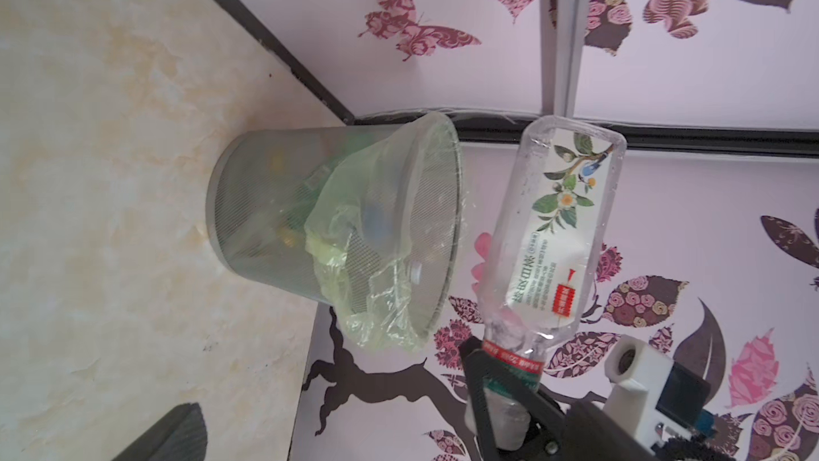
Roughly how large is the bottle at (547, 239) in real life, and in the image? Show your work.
Physical size ≈ 15.9 cm
Opposite edges: (511, 370), (581, 122)
Size in the image = √((581 - 511)² + (370 - 122)²) = 258 px
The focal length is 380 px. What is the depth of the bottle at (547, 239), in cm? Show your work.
Distance from the camera = focal length × physical size / size in the image = 380 × 15.9 / 258 = 23.4 cm
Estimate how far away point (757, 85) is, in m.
0.507
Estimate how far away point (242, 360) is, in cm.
59.0
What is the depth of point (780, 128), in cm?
58.7
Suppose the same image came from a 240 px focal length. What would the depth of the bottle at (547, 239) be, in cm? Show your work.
Distance from the camera = focal length × physical size / size in the image = 240 × 15.9 / 258 = 14.8 cm
